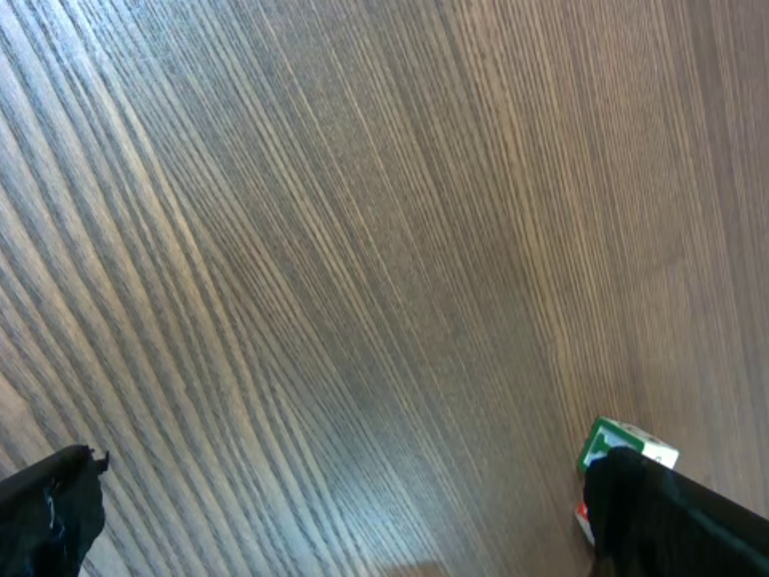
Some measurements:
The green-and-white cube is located 221 millimetres from the end effector's fingertips.
